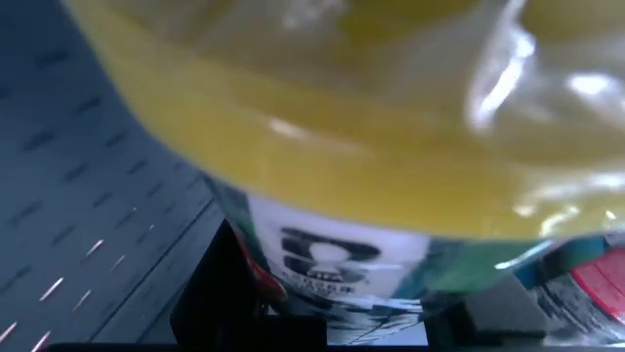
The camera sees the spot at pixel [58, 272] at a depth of 0.165 m.
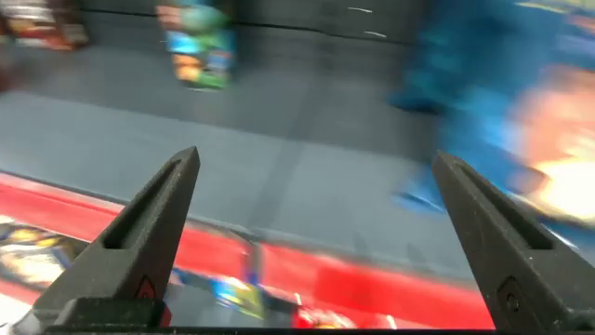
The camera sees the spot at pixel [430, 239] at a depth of 0.232 m.
